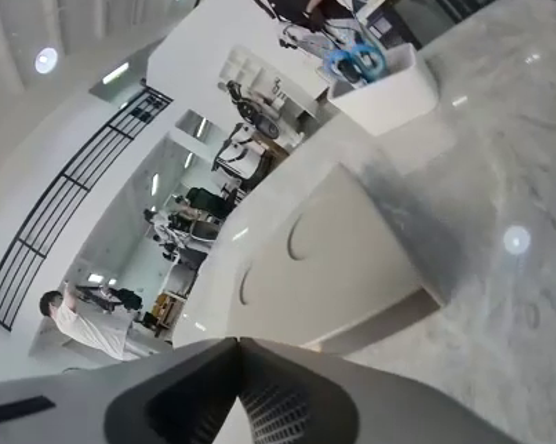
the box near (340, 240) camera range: 0.19 m.
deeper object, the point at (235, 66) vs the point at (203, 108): The point at (203, 108).
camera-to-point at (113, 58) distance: 3.84 m.
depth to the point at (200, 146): 4.44 m.
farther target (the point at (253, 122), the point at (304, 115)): The point at (304, 115).
